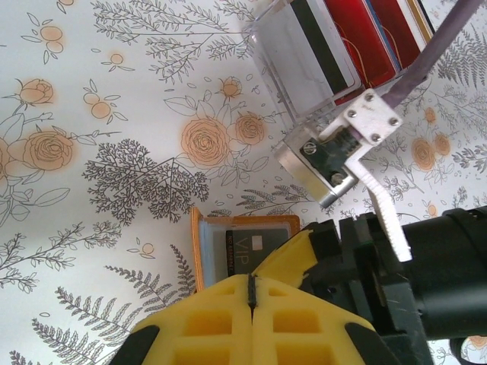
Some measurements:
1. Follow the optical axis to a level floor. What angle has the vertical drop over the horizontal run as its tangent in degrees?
64
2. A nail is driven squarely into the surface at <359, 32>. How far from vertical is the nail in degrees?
58
